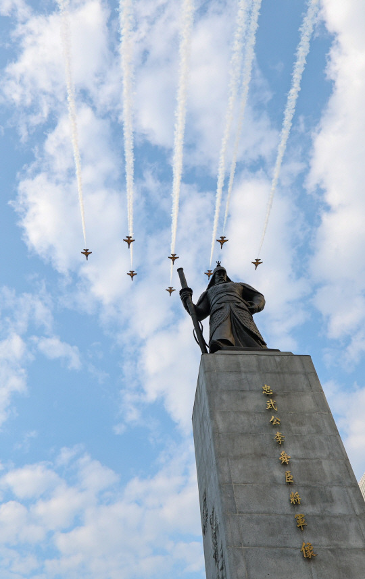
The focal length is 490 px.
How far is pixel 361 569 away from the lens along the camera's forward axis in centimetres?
870

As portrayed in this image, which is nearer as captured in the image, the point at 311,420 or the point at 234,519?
the point at 234,519

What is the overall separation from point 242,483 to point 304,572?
190cm

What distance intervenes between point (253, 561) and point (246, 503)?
1.07 meters

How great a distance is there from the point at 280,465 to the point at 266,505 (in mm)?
956

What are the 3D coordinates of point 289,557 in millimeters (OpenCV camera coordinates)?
(1920, 4816, 8812)

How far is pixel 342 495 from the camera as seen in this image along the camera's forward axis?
977 centimetres

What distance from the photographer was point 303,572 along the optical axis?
8594 millimetres

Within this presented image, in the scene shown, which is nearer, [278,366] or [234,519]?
[234,519]

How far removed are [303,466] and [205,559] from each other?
3326 mm

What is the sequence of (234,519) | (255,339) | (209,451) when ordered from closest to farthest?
(234,519), (209,451), (255,339)

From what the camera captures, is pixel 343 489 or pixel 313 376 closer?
pixel 343 489

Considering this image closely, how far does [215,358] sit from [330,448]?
3.46 m

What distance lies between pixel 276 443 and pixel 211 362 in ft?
8.70

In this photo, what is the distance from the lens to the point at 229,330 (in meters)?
14.3

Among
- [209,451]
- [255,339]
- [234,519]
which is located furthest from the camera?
[255,339]

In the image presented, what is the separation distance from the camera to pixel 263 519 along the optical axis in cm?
931

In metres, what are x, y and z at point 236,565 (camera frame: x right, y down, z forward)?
(0.95, 4.88, 8.67)

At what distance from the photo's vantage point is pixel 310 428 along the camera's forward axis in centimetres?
1092

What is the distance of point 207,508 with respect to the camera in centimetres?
1116

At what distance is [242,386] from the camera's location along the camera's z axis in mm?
11820

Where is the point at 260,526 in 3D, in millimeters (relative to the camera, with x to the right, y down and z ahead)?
(1465, 4446, 9227)

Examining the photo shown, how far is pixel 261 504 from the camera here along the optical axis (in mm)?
9547
